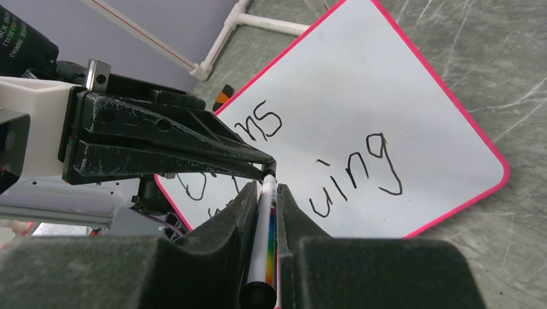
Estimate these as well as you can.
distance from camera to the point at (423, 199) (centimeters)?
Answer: 35.3 centimeters.
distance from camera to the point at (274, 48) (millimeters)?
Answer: 672 millimeters.
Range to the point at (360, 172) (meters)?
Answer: 0.370 meters.
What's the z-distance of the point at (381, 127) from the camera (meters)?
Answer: 0.356 meters.
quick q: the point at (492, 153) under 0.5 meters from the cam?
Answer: Yes.
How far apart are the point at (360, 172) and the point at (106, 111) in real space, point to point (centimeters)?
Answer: 29.9 centimeters.
